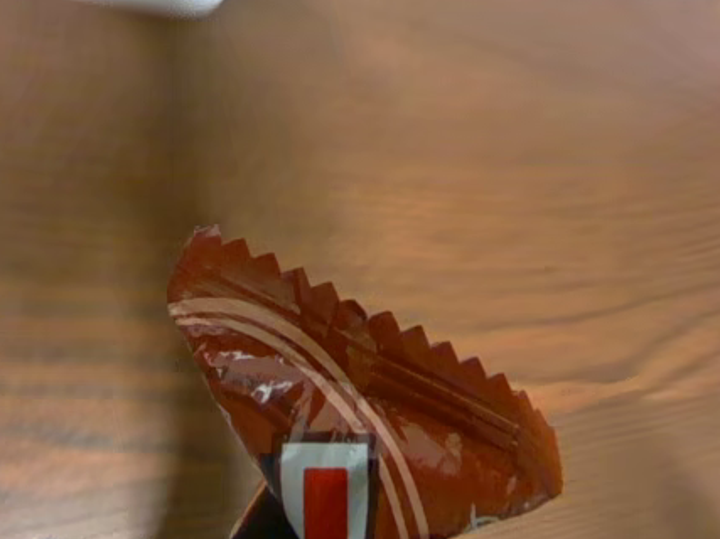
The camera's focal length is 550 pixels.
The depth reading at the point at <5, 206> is 18 cm.
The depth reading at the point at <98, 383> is 18 cm.
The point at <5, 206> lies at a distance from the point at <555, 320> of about 25 cm.
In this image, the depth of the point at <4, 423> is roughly 17 cm.
